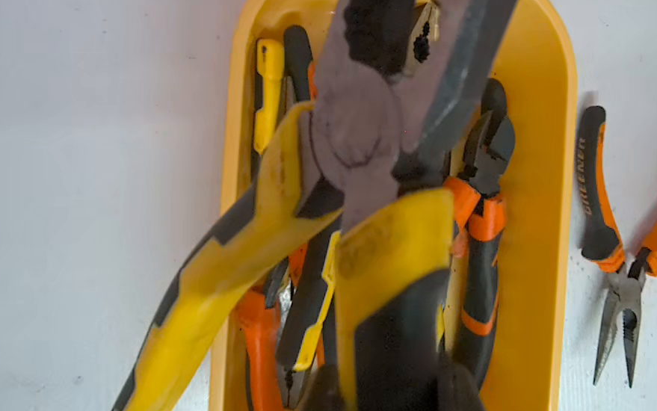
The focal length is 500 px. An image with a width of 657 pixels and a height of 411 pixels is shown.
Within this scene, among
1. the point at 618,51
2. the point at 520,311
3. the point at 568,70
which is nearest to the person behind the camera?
the point at 568,70

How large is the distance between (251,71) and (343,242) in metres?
0.167

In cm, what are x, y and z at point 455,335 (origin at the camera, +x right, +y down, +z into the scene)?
(7.5, 6.8, 29.9)

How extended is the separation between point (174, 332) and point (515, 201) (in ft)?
0.657

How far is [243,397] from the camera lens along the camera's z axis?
0.254 metres

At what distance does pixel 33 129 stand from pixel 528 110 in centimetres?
24.4

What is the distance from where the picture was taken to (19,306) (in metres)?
0.263

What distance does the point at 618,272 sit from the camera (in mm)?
313

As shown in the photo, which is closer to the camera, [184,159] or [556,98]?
[556,98]

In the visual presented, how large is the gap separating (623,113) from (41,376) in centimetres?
35.6

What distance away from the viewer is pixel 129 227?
0.265 metres

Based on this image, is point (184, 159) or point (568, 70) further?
point (184, 159)

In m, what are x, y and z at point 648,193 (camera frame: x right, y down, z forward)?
(0.219, -0.007, 0.324)

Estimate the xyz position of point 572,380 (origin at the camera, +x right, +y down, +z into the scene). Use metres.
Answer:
(0.162, 0.105, 0.337)

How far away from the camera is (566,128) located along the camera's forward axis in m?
0.236

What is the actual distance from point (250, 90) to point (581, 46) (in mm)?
213

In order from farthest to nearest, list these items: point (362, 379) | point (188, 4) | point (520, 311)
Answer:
1. point (520, 311)
2. point (188, 4)
3. point (362, 379)

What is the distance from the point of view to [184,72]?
0.255 metres

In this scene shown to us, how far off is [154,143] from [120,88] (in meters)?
0.029

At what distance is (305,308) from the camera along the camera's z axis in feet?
0.725

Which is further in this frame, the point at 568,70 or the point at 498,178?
the point at 498,178

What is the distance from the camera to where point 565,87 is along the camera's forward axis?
0.760 ft

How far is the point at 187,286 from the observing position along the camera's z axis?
12.0cm
